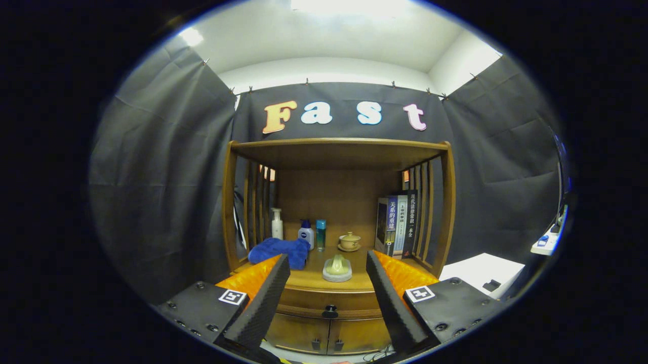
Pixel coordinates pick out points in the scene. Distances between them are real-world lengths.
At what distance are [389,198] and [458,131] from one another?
124.1cm

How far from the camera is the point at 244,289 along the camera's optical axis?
0.075m

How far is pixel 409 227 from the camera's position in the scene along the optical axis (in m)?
0.487

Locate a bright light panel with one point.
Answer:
[350, 7]

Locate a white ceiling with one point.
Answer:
(328, 41)

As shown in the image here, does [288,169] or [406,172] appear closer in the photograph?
[406,172]

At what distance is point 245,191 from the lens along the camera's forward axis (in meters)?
0.478

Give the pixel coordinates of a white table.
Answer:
(481, 270)

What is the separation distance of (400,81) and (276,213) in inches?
67.40

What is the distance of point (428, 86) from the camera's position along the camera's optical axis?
45.91 inches

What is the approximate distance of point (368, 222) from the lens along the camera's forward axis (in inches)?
26.95

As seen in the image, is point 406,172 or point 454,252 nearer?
point 406,172

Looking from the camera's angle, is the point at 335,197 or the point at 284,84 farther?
the point at 284,84

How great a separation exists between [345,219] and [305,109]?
1.016 m

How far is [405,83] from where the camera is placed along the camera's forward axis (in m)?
1.177

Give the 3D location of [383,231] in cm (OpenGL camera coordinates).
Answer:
(19.6, -16.9, -53.5)

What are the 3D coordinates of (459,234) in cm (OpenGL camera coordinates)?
(104.3, -41.4, -95.3)

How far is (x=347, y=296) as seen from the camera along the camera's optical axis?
1.019 ft

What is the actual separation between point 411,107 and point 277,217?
1.388 metres

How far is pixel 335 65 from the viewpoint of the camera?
1220 millimetres
